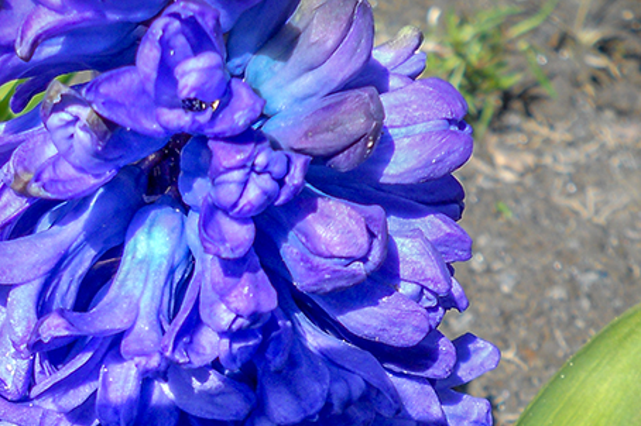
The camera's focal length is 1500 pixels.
The scene depth at the hyacinth flower spike at (192, 315) is 202 millimeters.
The scene depth at the grass sprout at (487, 55) is 472 millimeters.
Width-wise, the grass sprout at (487, 55) comes in at 42 millimeters.
